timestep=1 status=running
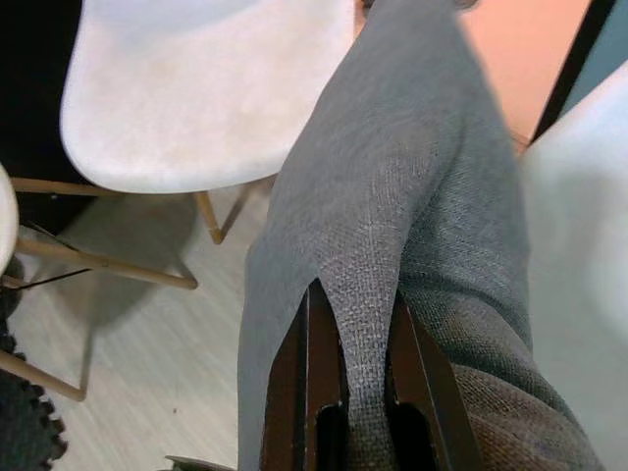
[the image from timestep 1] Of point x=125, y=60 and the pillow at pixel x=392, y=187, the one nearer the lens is the pillow at pixel x=392, y=187.
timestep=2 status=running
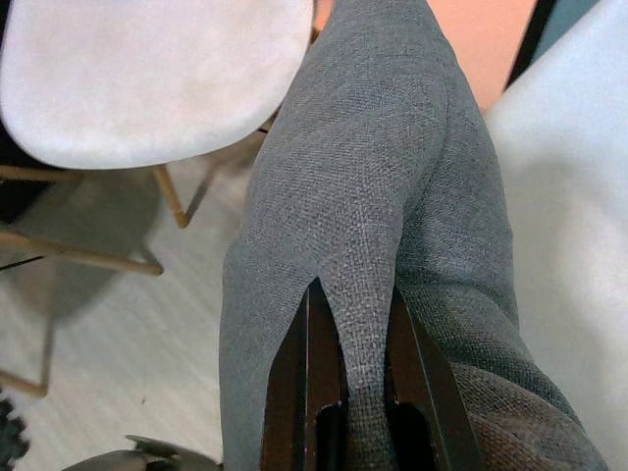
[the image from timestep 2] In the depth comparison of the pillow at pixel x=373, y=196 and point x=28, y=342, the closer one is the pillow at pixel x=373, y=196.
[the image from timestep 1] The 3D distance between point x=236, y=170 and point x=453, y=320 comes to seventeen inches.
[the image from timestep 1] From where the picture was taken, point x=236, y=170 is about twenty inches away.
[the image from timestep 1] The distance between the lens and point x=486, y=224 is five inches.
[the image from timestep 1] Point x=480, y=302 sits five inches from the camera.
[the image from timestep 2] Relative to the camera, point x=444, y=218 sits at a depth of five inches.
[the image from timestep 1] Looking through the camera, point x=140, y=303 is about thirty-eight inches away.
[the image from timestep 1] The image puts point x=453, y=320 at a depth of four inches.
